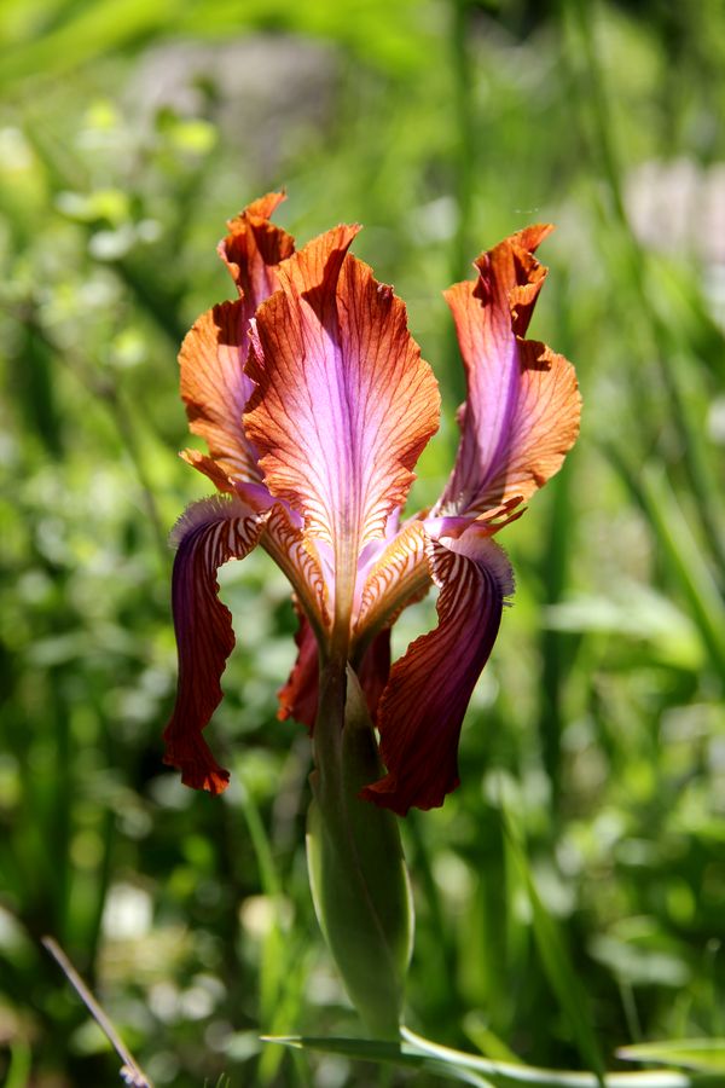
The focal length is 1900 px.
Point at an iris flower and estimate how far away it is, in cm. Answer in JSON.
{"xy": [348, 484], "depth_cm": 26.3}
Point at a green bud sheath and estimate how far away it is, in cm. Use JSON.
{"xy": [358, 861], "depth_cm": 26.0}
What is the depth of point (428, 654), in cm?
24.8
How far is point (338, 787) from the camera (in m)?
0.259
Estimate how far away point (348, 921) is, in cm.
26.2
